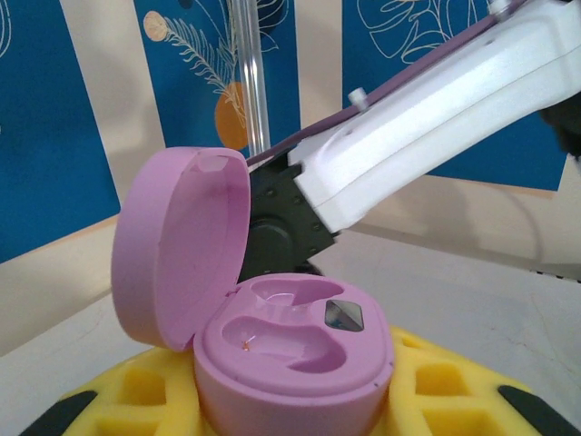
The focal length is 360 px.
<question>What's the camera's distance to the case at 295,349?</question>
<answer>2.9 in.</answer>
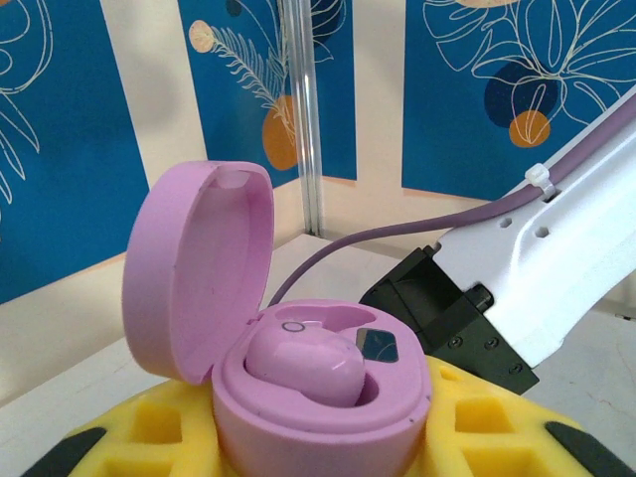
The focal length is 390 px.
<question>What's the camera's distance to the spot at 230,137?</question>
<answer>29.6 in.</answer>
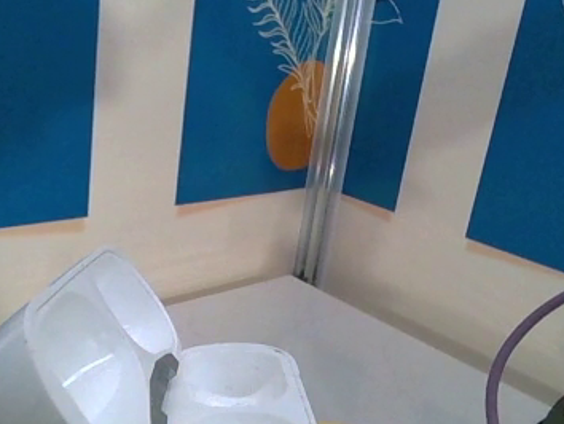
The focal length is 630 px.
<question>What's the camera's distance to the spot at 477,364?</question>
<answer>33.5 in.</answer>
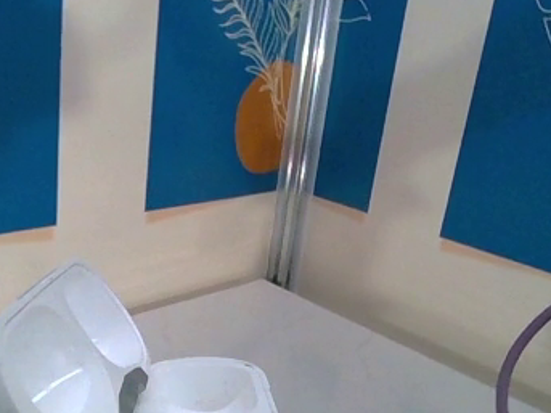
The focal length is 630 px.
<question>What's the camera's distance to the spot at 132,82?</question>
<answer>28.4 in.</answer>
